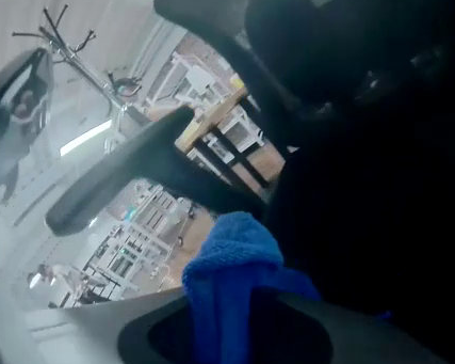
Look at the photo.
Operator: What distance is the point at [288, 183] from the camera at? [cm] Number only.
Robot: 28.6
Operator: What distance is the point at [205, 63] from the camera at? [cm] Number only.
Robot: 250.7
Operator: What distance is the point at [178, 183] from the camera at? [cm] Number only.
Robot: 22.2
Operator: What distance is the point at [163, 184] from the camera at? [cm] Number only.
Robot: 20.9
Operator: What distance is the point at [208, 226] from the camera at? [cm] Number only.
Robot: 188.0
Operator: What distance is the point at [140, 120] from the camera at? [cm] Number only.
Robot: 53.3
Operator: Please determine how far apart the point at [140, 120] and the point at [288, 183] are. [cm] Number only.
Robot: 53.8
